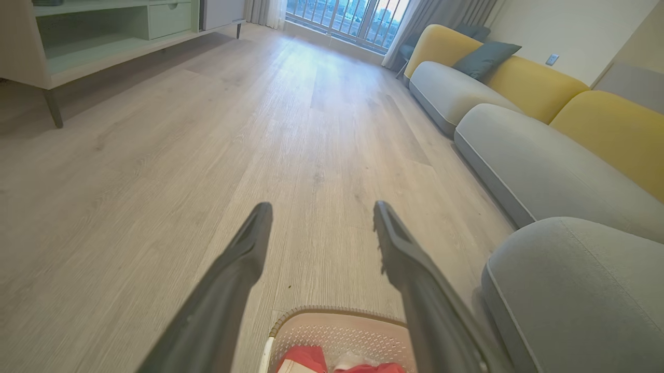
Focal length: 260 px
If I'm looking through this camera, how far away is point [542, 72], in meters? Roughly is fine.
1.86 m
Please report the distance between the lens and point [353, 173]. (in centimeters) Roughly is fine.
110 cm
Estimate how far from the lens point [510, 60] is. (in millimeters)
2213 mm
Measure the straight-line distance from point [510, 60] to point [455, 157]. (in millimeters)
1362 mm
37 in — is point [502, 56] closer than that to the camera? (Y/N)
N
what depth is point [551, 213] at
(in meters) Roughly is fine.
0.98 m
